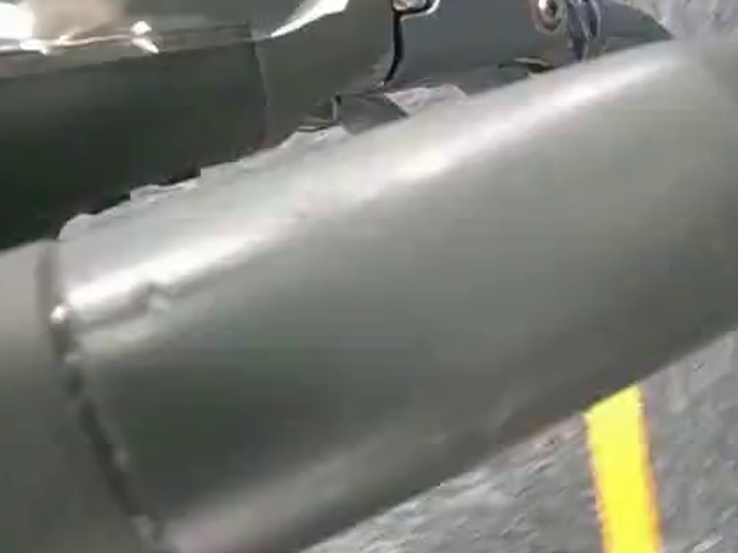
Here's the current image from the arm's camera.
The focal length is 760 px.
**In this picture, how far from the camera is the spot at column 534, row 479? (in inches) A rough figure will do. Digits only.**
16

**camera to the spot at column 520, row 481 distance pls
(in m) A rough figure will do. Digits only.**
0.40

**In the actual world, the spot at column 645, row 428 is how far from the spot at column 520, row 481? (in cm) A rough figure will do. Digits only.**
7

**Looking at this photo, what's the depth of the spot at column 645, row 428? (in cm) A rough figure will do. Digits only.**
38

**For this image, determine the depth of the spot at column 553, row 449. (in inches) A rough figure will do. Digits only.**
16

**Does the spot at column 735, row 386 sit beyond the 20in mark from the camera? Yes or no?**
no

